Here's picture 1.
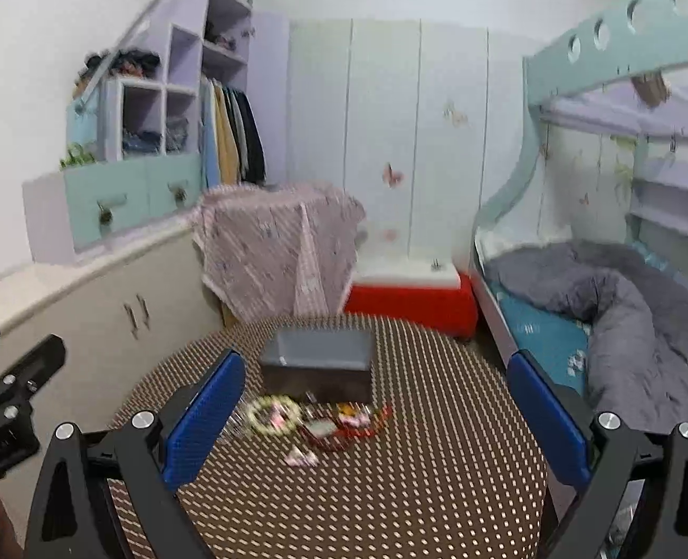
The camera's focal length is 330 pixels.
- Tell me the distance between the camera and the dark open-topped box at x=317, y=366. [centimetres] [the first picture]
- It's about 37.9cm away.
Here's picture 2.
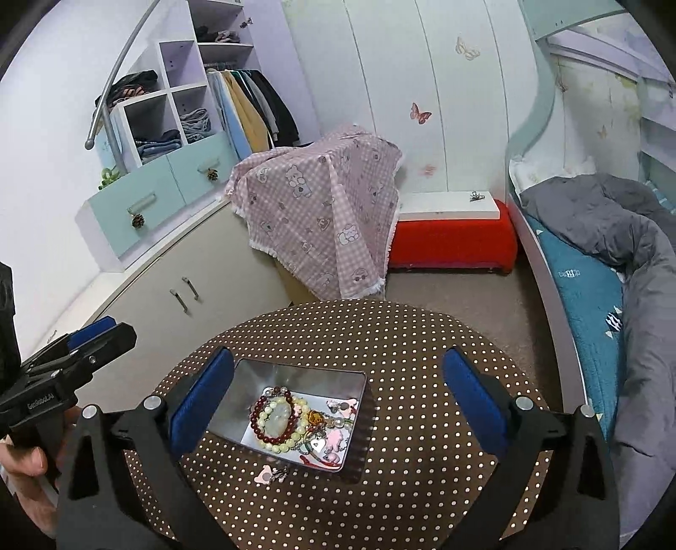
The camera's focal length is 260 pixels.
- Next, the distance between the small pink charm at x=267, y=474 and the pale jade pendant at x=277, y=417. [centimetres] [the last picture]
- Close to 6.8cm.
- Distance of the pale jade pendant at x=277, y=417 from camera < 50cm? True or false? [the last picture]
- True
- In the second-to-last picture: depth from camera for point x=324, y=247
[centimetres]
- 134.2cm, roughly.
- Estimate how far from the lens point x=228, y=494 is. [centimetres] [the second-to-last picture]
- 26.5cm, roughly.
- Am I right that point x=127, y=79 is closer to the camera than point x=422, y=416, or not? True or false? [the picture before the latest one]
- False
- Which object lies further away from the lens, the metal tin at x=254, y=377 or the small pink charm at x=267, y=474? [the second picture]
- The metal tin lies farther out.
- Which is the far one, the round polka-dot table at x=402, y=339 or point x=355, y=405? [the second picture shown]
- The round polka-dot table at x=402, y=339 is more distant.
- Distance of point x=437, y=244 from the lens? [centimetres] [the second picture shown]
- 127.8cm from the camera.
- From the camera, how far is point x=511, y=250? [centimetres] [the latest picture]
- Somewhere near 113.3cm.
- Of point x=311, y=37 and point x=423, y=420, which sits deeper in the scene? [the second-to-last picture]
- Point x=311, y=37, by depth.
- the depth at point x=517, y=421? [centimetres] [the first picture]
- 34.3cm.
